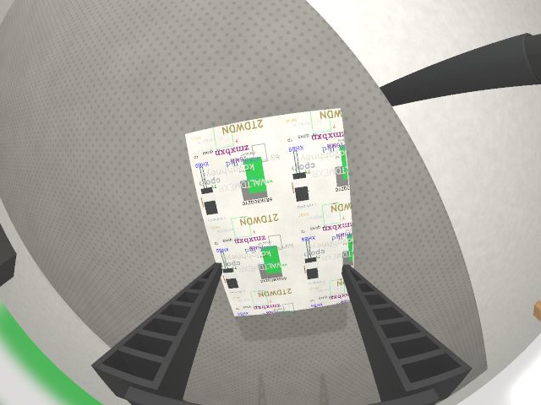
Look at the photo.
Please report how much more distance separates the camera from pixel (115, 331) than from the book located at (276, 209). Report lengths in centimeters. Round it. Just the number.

12

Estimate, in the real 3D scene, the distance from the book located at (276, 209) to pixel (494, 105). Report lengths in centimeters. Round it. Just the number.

153

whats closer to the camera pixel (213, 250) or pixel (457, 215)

pixel (213, 250)

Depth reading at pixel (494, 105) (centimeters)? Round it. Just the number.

83

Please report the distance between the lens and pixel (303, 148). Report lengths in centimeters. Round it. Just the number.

20

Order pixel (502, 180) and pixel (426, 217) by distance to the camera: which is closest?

pixel (426, 217)

